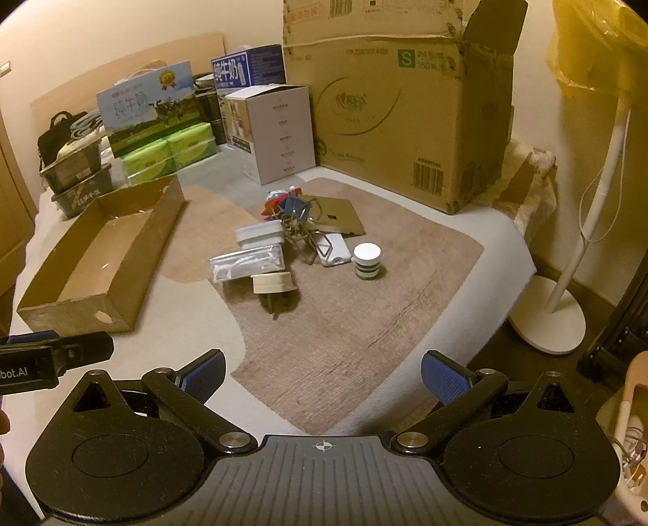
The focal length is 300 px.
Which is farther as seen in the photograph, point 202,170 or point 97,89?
point 97,89

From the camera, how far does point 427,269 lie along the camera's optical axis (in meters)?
0.361

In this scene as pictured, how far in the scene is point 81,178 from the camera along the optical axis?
597 mm

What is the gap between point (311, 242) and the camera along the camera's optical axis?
40.9 centimetres

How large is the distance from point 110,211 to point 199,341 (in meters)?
0.459

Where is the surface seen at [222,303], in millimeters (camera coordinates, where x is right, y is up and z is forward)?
(-122, -28, 352)

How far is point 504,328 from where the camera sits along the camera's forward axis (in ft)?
2.761

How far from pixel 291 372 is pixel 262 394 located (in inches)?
1.41

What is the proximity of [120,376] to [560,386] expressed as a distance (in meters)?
0.377

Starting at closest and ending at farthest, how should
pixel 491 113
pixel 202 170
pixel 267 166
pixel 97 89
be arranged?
pixel 491 113
pixel 267 166
pixel 202 170
pixel 97 89

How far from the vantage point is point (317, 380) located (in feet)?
0.871

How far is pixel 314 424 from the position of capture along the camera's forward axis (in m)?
0.233

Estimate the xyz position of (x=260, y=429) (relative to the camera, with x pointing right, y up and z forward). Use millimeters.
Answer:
(-53, -127, 231)

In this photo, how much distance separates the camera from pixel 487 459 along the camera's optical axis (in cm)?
4.6

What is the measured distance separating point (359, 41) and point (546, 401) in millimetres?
515

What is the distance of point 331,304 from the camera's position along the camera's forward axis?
0.337 m

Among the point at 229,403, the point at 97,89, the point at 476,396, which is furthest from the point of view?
the point at 97,89

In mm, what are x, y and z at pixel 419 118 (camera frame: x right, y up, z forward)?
(142, 239, 387)

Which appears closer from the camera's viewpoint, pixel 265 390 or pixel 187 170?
pixel 265 390

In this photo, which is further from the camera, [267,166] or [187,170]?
[187,170]

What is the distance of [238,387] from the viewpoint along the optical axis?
263 mm

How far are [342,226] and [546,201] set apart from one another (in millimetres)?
462
